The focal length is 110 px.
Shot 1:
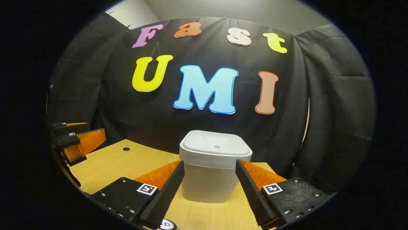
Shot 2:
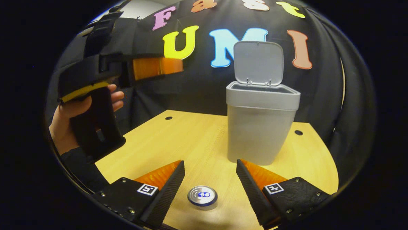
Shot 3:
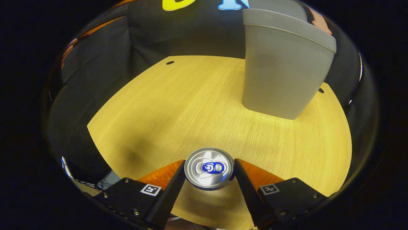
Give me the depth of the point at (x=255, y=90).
Roughly 22.5 cm.
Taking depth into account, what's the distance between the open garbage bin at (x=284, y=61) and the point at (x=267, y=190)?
Roughly 21.5 cm.
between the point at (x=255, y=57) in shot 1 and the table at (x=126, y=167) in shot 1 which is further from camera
The point at (x=255, y=57) in shot 1.
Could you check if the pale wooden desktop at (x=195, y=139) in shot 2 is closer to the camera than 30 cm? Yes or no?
No.
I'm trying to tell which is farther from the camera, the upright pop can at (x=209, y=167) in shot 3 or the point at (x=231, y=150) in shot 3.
The point at (x=231, y=150) in shot 3.
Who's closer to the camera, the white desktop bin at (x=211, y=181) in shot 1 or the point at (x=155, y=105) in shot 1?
The white desktop bin at (x=211, y=181) in shot 1.
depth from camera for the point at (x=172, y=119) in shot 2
Roughly 72.3 cm.
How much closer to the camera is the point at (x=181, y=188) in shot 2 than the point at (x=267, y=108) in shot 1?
32.9 cm.
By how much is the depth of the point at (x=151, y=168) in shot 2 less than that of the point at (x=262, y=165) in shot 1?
27.9 cm.
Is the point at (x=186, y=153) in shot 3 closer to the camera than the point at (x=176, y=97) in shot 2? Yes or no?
Yes.
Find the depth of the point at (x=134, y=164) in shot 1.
Roughly 44.8 cm.
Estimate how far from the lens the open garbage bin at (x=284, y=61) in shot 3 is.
Roughly 13.2 cm.
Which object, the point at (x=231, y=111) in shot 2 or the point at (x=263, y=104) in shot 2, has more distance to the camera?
The point at (x=231, y=111) in shot 2.
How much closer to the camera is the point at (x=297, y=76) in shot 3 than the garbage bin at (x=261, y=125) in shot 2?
10.4 cm.
